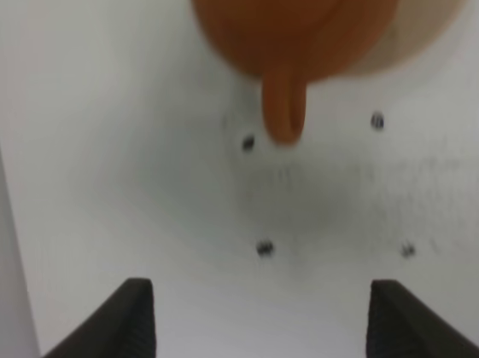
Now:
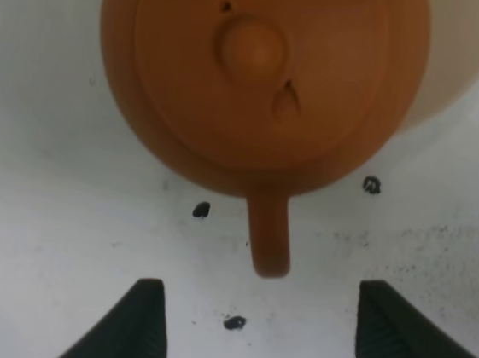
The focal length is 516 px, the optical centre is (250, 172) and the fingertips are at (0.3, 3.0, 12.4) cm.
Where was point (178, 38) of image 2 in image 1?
out of view
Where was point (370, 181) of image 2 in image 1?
[376, 116]
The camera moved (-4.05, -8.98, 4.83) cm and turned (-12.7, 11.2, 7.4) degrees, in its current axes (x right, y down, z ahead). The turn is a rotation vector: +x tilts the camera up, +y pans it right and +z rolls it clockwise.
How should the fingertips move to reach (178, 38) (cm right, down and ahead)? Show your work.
Match in image 1: out of view, so can't triangulate
Depth by eye ≈ 12.0 cm
Right of the camera = (x - centre x) × depth / focal length = (178 - 250) × 12.0 / 516 = -1.7 cm
Down from the camera = (y - centre y) × depth / focal length = (38 - 172) × 12.0 / 516 = -3.1 cm
From the fingertips = (right, down, depth) - fingertips = (-1.7, -3.1, 12.0) - (0.3, 3.0, 12.4) = (-2.0, -6.1, -0.4) cm
If I closed now, would that point be between the fingertips? no
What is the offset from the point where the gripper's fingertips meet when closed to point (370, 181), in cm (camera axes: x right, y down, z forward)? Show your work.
Match in image 1: (376, 116)
Lens distortion: small
With the camera's turn undone = (376, 116) rotated by (12.7, -11.2, -7.4) degrees = (260, -11)
Shift in y = -11 - 181 = -192 px
Pixels from centre = -11 - 172 = -183 px
Depth = (focal length × move down - pixels from centre × move ahead) / shift = (516 × (-8.98) - (-183) × 4.83) / (-192) = (-4633.68 - (-883.89)) / (-192) = -3749.79 / (-192) = 19.5 cm
Right of the camera = (x - centre x) × depth / focal length = (370 - 250) × 19.5 / 516 = 4.5 cm
Down from the camera = (y - centre y) × depth / focal length = (181 - 172) × 19.5 / 516 = 0.3 cm
From the fingertips = (right, down, depth) - fingertips = (4.5, 0.3, 19.5) - (0.3, 3.0, 12.4) = (4.2, -2.7, 7.1) cm
If I closed now, would that point be between the fingertips? no
